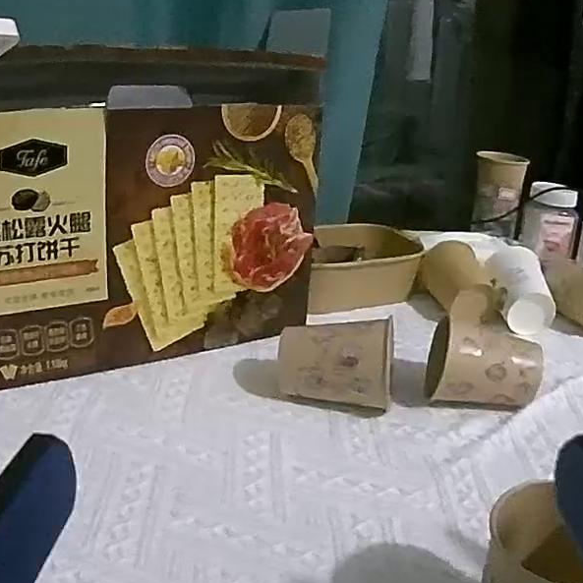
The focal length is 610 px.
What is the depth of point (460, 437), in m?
0.435
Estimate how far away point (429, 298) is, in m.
0.685
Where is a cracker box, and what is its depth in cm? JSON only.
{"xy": [120, 203], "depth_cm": 43.9}
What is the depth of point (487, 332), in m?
0.464
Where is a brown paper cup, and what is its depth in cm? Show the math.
Position in the image: (321, 362)
Edges: (277, 363), (389, 363)
Span in the image = 389 − 277 = 112 px
True span ≈ 8.4 cm
Depth = focal length × true span ÷ span in the image = 610 × 8.4 ÷ 112 = 45.8 cm
